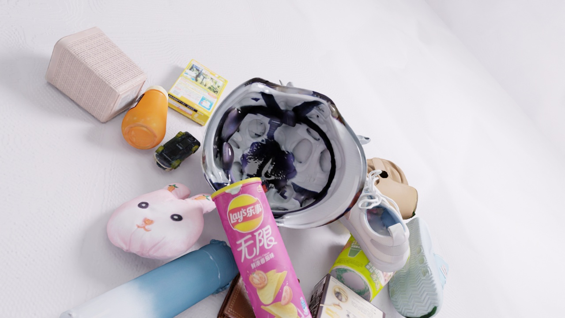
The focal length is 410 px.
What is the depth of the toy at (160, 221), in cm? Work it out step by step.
Endpoints: (110, 241), (214, 202)
Real size ≈ 15.3 cm
Size in pixels = sqrt((214 - 110)^2 + (241 - 202)^2) = 111 px
Distance from the camera = focal length * real size / size in pixels = 410 * 15.3 / 111 = 56.5 cm
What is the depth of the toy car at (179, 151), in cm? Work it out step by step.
Endpoints: (157, 166), (192, 135)
Real size ≈ 7.6 cm
Size in pixels = sqrt((192 - 157)^2 + (166 - 135)^2) = 47 px
Distance from the camera = focal length * real size / size in pixels = 410 * 7.6 / 47 = 66.3 cm
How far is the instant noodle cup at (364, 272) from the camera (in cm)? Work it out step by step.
Endpoints: (339, 253), (381, 290)
Real size ≈ 9.5 cm
Size in pixels = sqrt((381 - 339)^2 + (290 - 253)^2) = 56 px
Distance from the camera = focal length * real size / size in pixels = 410 * 9.5 / 56 = 69.6 cm
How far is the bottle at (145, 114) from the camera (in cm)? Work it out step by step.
Endpoints: (149, 87), (148, 149)
Real size ≈ 10.3 cm
Size in pixels = sqrt((149 - 148)^2 + (149 - 87)^2) = 62 px
Distance from the camera = focal length * real size / size in pixels = 410 * 10.3 / 62 = 68.1 cm
